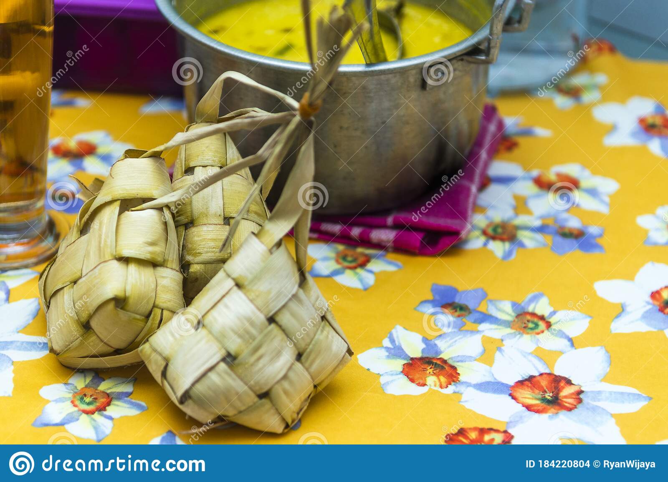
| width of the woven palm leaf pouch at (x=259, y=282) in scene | 10.2 centimeters |
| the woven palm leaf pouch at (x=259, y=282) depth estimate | 56.7 centimeters |
